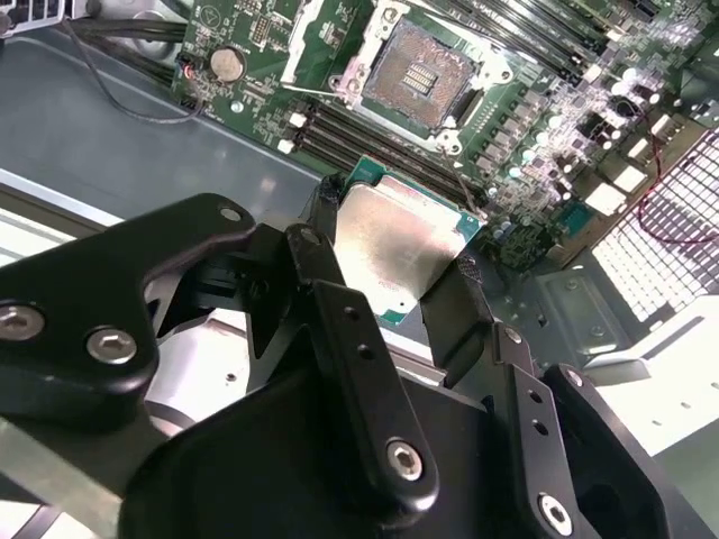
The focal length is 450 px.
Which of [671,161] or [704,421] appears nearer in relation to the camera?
[671,161]

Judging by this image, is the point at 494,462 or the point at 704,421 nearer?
the point at 494,462

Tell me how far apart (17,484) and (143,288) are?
3.2 cm

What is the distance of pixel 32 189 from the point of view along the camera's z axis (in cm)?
17.7

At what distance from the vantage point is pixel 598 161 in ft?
1.031

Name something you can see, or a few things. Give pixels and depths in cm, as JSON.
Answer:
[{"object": "cpu", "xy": [399, 253], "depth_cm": 15.1}]

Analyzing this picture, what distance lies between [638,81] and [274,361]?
0.305 m

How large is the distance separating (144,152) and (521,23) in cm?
23.4

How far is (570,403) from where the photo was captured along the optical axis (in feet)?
0.345

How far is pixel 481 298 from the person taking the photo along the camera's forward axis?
0.450 feet

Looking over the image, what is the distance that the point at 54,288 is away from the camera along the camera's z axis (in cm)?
6.8

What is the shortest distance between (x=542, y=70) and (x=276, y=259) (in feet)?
0.829

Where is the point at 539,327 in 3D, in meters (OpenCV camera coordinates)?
(0.119, 0.039, 0.290)

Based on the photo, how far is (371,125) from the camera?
1.005 feet

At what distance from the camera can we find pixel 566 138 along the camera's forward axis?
1.008 feet

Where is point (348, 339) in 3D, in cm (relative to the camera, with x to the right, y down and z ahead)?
(-0.2, 1.3, 8.1)

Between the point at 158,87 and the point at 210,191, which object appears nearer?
the point at 210,191

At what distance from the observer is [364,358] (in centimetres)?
7.8
